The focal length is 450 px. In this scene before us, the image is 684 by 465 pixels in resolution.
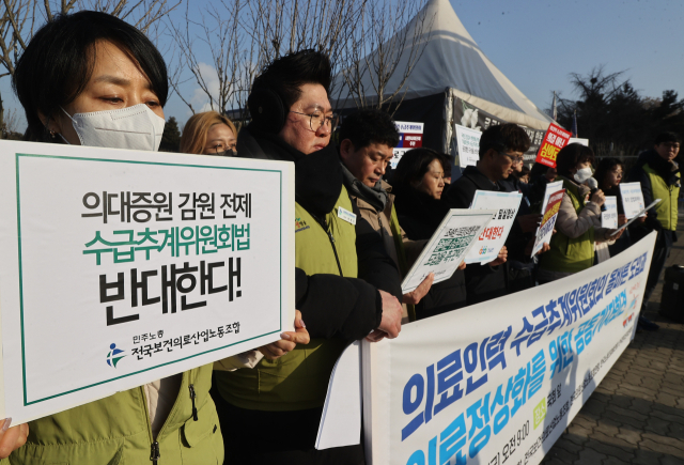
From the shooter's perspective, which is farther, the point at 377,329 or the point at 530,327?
the point at 530,327

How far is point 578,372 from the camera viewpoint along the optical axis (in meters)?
3.34

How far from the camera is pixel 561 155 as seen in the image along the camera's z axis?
13.6 ft

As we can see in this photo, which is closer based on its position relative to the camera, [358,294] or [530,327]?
[358,294]

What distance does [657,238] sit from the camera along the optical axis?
5.62 m

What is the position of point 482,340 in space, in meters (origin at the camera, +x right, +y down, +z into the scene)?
(0.66, 0.50, 2.09)

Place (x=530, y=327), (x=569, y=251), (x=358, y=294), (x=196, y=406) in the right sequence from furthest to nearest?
(x=569, y=251)
(x=530, y=327)
(x=358, y=294)
(x=196, y=406)

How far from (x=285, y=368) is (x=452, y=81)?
28.3 feet

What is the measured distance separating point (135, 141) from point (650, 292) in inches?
259

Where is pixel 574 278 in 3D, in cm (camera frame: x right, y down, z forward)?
(159, 31, 306)

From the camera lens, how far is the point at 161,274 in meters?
0.88

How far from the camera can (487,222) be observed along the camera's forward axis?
221 cm

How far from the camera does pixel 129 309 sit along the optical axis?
841mm

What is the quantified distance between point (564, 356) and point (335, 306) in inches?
95.9

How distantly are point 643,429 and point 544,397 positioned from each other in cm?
130

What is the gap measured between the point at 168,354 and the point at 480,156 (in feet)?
9.45

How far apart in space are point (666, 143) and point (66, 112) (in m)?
6.39

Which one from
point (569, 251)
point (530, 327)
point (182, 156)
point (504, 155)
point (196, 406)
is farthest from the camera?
point (569, 251)

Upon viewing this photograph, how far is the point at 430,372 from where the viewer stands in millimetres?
1799

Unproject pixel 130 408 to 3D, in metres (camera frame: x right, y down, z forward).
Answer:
(-0.45, 0.37, 0.95)

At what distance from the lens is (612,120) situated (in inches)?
1436

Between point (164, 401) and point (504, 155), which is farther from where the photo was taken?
point (504, 155)

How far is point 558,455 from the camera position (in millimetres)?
3051
